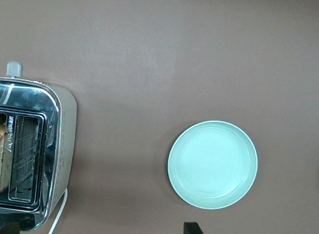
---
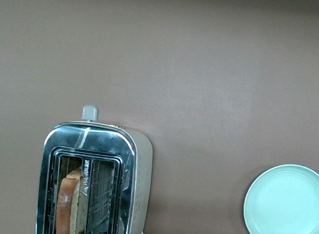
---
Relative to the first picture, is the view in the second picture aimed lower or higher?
higher
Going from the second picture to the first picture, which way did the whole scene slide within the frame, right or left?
left
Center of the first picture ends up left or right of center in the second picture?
right
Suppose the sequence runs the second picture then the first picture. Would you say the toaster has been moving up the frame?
yes
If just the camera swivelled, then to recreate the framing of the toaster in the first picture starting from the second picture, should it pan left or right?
right
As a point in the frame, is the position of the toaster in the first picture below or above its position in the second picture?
above
